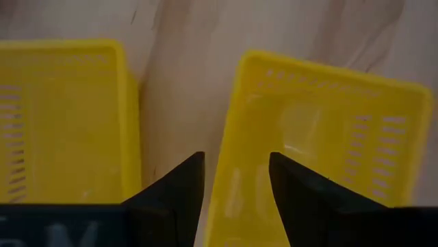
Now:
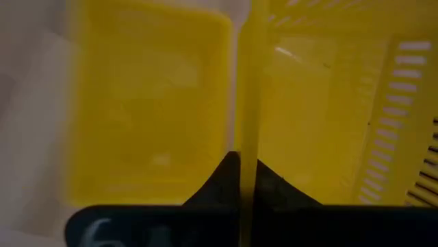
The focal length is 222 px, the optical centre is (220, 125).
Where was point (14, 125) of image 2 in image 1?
out of view
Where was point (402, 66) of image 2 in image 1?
out of view
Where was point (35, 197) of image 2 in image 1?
out of view
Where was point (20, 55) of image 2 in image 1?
out of view
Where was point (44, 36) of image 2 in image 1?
out of view
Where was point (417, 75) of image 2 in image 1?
out of view
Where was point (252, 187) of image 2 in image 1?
on the gripper
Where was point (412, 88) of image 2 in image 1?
out of view
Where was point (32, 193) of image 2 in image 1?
out of view
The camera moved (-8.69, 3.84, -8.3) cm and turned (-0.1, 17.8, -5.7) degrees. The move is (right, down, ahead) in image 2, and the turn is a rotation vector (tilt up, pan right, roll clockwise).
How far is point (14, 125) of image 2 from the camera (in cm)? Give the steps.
In image 1: out of view, so can't triangulate
Estimated depth ≈ 18.8 cm
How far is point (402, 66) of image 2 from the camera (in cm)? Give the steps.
In image 1: out of view, so can't triangulate
Estimated depth ≈ 20.1 cm
